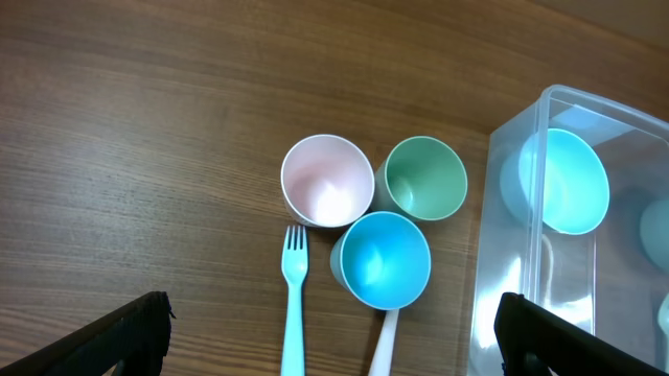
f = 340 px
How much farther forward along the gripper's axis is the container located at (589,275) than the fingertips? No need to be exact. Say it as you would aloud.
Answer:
Twenty-five centimetres.
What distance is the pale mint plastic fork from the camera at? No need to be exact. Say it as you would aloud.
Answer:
Thirty-three centimetres.
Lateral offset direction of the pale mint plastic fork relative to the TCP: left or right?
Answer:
Left.
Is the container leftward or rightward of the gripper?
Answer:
Right.
